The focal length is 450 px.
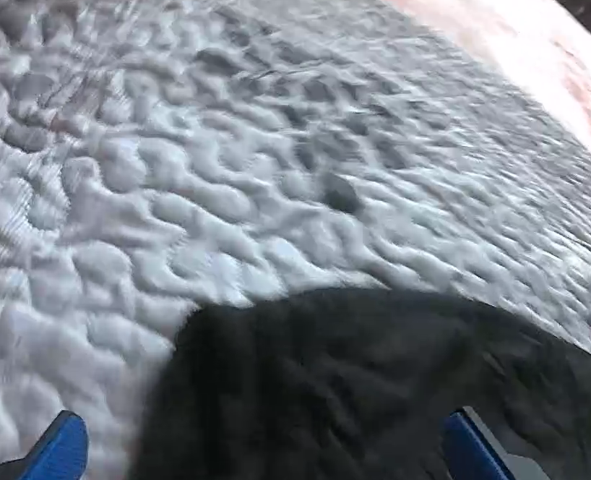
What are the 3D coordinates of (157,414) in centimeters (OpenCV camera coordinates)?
(-5.3, 6.6, 15.4)

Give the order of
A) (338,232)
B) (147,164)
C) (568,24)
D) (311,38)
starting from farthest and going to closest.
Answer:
(568,24)
(311,38)
(338,232)
(147,164)

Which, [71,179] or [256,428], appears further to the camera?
[71,179]

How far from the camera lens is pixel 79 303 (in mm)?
160

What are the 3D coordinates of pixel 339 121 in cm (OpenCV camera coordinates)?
(2.8, -7.5, 27.2)

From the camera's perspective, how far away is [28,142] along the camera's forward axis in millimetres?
180

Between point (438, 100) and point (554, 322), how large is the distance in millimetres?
199

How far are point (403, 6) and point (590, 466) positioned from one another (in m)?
0.45

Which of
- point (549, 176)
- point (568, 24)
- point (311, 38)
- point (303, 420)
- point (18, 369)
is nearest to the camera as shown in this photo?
point (18, 369)

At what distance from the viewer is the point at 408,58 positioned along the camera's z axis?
1.163 ft

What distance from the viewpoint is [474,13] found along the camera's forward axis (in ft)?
1.72

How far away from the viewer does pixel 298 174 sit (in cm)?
23.8

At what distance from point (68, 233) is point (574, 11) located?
3417 mm

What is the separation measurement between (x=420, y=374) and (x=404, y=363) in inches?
0.42

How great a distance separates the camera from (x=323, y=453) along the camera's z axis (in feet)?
0.53

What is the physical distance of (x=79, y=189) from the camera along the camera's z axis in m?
0.18

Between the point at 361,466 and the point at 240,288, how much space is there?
93 mm

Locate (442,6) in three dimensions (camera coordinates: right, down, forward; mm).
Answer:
(185, -293, 476)

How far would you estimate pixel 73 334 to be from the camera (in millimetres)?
154

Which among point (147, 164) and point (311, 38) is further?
point (311, 38)

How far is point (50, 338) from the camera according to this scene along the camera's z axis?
0.15 meters

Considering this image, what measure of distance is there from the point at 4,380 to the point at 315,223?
163 mm

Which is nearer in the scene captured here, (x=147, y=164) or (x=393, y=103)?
(x=147, y=164)
